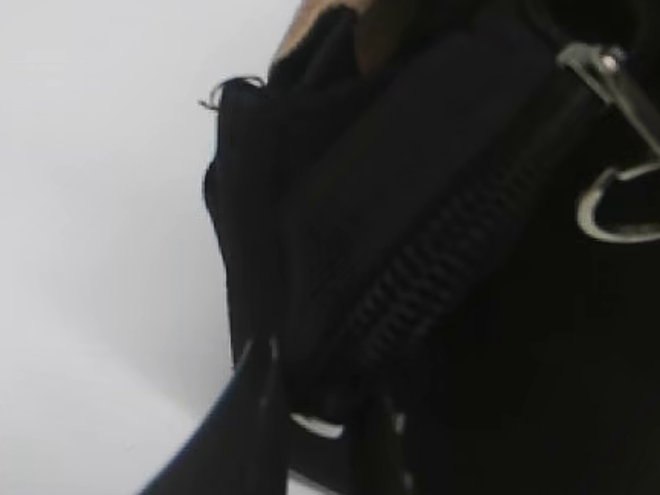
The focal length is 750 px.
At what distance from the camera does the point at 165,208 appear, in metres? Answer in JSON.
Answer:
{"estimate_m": 0.334}
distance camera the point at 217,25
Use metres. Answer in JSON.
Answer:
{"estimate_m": 0.379}
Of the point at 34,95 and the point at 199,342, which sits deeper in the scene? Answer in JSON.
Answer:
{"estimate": "point at 34,95"}
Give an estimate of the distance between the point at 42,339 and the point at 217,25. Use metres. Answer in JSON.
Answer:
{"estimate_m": 0.178}
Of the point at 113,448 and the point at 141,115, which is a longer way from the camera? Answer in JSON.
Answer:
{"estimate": "point at 141,115"}
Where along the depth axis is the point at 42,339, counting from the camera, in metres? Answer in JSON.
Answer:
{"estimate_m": 0.310}
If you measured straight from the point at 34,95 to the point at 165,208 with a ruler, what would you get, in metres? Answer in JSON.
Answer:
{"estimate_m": 0.103}
